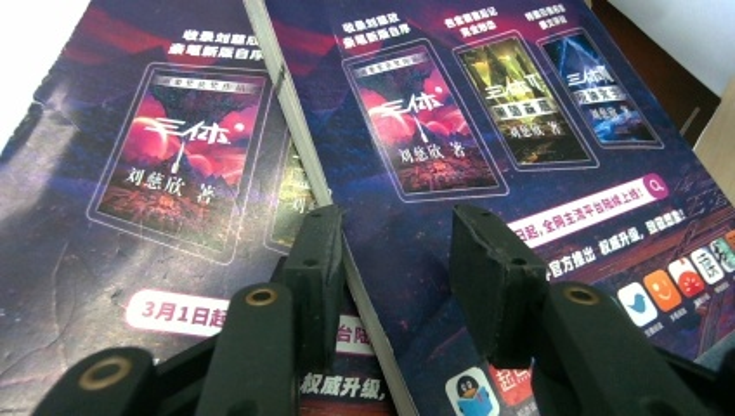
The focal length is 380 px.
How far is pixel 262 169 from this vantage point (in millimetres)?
121

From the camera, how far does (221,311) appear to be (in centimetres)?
10.3

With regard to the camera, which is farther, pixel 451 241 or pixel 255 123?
pixel 255 123

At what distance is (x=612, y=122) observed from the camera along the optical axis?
15.9cm

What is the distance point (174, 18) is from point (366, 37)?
6.9 centimetres

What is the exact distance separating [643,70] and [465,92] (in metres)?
0.13

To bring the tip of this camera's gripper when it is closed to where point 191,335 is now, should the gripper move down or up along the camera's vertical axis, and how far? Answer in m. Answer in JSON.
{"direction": "down", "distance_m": 0.026}

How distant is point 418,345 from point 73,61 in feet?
0.44

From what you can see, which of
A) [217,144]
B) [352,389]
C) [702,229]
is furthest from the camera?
[702,229]

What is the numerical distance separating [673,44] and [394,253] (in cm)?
24.5

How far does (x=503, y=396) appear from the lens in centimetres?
9.3

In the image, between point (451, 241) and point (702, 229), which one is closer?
point (451, 241)

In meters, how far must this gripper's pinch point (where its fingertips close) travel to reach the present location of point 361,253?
0.02

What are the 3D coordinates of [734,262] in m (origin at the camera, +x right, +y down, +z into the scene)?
(0.142, 0.021, 0.145)

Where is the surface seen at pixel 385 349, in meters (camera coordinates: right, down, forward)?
(0.005, 0.037, 0.098)

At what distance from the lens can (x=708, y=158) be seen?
19.5 cm

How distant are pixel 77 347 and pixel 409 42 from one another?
14.5 centimetres

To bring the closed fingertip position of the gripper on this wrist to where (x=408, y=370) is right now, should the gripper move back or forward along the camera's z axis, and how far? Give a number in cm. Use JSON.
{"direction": "back", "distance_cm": 2.0}

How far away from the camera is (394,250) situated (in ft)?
0.33

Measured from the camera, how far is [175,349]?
3.79 inches

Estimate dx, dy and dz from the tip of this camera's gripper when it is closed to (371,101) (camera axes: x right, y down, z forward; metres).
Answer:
(-0.008, -0.046, 0.022)

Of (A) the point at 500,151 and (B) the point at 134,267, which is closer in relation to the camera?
(B) the point at 134,267

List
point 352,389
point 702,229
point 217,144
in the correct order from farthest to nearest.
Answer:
point 702,229 > point 217,144 > point 352,389

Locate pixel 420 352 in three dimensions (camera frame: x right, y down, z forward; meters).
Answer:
(0.013, 0.036, 0.092)

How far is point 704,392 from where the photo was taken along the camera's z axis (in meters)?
0.06

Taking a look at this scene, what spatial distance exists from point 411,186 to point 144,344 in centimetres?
8.6

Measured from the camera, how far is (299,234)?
0.270 ft
